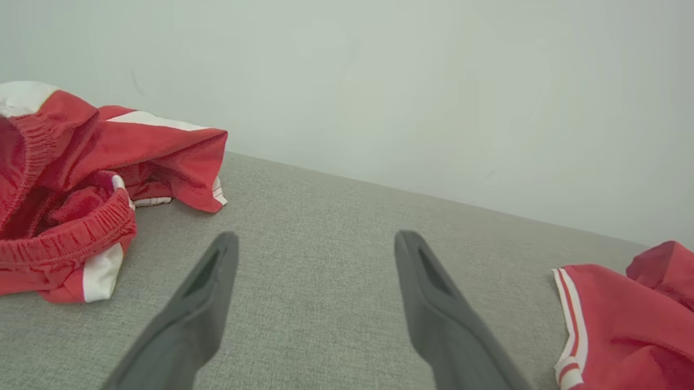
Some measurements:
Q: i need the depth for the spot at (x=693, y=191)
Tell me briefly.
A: The spot at (x=693, y=191) appears at a camera distance of 0.673 m.
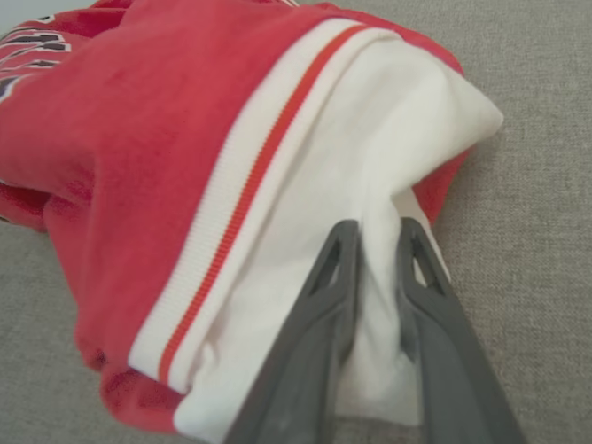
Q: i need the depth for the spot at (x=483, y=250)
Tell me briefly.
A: The spot at (x=483, y=250) appears at a camera distance of 0.126 m.
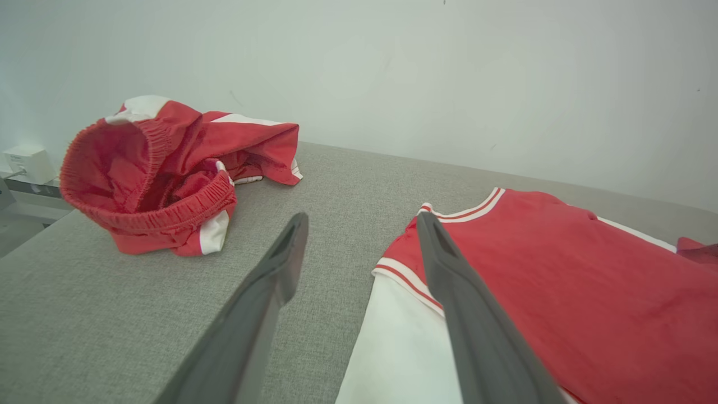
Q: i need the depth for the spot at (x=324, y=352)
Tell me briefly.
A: The spot at (x=324, y=352) appears at a camera distance of 0.175 m.
